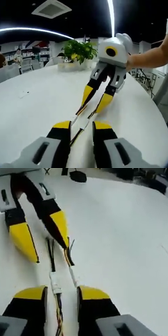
Question: Need the closer of the joined connectors at (x=56, y=282) and the white bench at (x=140, y=240) to the camera.
Answer: joined connectors

Question: Give me the range from the camera to the spot at (x=44, y=274). Use meters. Just the number.
Answer: 0.173

Question: What's the range from the camera to the spot at (x=119, y=277) in meters? Just the number.
Answer: 0.201

Question: Which of these two is further from the camera: the spot at (x=74, y=317), the spot at (x=145, y=177)?
Answer: spot at (x=145, y=177)

